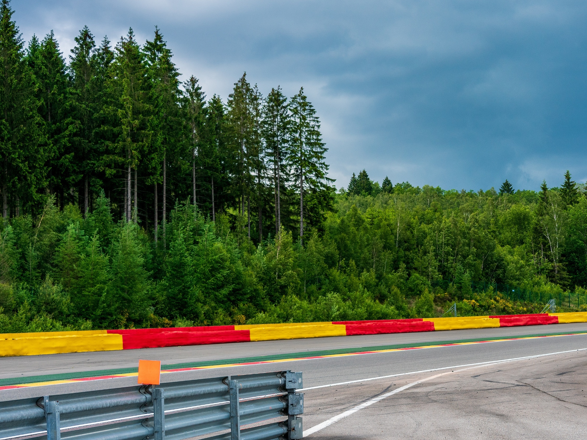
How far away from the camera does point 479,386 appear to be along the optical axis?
43.2 ft

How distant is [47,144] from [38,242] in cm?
1852

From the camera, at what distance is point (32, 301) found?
33799 millimetres

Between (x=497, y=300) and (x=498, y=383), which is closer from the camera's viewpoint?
(x=498, y=383)

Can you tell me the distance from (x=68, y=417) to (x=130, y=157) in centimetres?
5272

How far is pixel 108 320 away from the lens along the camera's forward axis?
35.8 meters

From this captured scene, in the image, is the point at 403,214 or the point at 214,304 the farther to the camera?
the point at 403,214

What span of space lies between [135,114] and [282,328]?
118 ft

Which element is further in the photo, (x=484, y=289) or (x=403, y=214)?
(x=403, y=214)

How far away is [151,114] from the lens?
191 ft

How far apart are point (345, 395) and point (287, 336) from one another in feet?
49.2

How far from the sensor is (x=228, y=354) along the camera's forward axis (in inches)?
820

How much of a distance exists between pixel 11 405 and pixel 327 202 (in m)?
59.0

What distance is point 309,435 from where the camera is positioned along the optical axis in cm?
837

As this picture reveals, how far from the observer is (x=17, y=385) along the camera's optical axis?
1427 cm

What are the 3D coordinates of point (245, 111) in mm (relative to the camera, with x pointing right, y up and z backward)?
(-5127, 11916, -69664)

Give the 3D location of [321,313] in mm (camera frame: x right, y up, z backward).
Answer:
(1868, -6277, -40965)

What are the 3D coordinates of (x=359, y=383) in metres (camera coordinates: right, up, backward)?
(1.53, -3.77, -14.03)

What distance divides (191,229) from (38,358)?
31.4 meters

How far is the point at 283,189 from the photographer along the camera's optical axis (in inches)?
2513

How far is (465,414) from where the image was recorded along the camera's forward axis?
383 inches

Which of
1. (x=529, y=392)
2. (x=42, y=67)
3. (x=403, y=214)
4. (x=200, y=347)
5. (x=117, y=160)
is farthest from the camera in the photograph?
(x=403, y=214)

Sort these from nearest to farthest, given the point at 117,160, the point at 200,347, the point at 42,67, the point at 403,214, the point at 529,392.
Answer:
the point at 529,392 < the point at 200,347 < the point at 117,160 < the point at 42,67 < the point at 403,214
